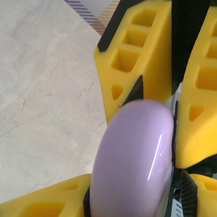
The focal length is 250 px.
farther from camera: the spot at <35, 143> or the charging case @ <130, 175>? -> I think the spot at <35, 143>.
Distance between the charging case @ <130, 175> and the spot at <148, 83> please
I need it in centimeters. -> Just about 4.7 centimeters.
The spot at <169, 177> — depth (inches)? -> 2.9 inches from the camera.
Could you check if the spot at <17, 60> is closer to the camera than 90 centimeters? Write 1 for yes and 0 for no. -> 1
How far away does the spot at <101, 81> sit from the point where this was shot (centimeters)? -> I'd say 9.9 centimeters.
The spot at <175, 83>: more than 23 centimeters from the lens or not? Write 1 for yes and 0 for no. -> 0
